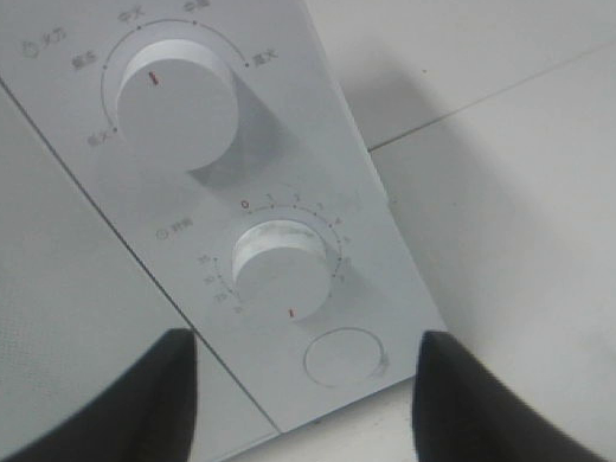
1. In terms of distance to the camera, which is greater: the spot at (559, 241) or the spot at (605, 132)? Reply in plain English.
Checking the spot at (559, 241) against the spot at (605, 132), the farther from the camera turns out to be the spot at (605, 132).
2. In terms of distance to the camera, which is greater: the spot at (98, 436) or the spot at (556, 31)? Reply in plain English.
Checking the spot at (98, 436) against the spot at (556, 31), the farther from the camera turns out to be the spot at (556, 31).
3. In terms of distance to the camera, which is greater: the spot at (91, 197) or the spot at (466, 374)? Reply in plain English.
Checking the spot at (91, 197) against the spot at (466, 374), the farther from the camera turns out to be the spot at (91, 197).
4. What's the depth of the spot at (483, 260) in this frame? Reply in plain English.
The spot at (483, 260) sits 332 millimeters from the camera.
